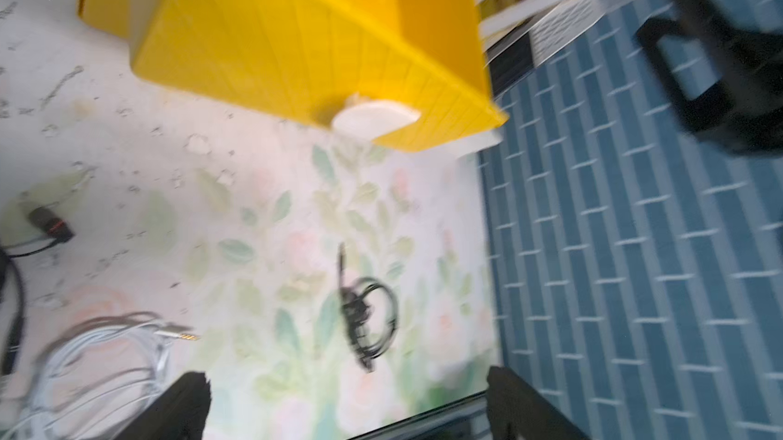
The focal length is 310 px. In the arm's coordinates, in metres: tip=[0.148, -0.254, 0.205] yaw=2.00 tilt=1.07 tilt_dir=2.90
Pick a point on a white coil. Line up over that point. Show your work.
White coil: pixel (99, 362)
Spot straight below the gripper: (139, 332)
Gap right in the picture ≈ -0.020 m
Gap up in the picture ≈ -0.015 m
Picture right, in the arm's axes = (cos(yaw), sin(yaw)) = (cos(2.00), sin(2.00)) = (-0.416, 0.909)
Picture up, in the arm's axes = (-sin(yaw), cos(yaw)) = (-0.909, -0.416)
Move = gap right × picture right + gap up × picture up = -0.020 × (-0.416, 0.909) + (-0.015) × (-0.909, -0.416) = (0.022, -0.012) m
Target = tip + move = (0.148, -0.254) + (0.022, -0.012) = (0.170, -0.266) m
Distance to move = √(0.022² + (-0.012)²) = 0.025 m
Lined up before the move (within 0.02 m)? 0.025 ≥ 0.02, so no
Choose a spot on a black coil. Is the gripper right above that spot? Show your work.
Black coil: pixel (365, 318)
Spot straight below the gripper: (139, 332)
Gap right in the picture ≈ 0.229 m
Gap up in the picture ≈ -0.002 m
Picture right, in the arm's axes = (cos(yaw), sin(yaw)) = (cos(2.00), sin(2.00)) = (-0.416, 0.909)
Picture up, in the arm's axes = (-sin(yaw), cos(yaw)) = (-0.909, -0.416)
Move = gap right × picture right + gap up × picture up = 0.229 × (-0.416, 0.909) + (-0.002) × (-0.909, -0.416) = (-0.093, 0.209) m
Target = tip + move = (0.148, -0.254) + (-0.093, 0.209) = (0.055, -0.045) m
Distance to move = √((-0.093)² + 0.209²) = 0.229 m
Lined up (within 0.02 m)? 0.229 ≥ 0.02, so no
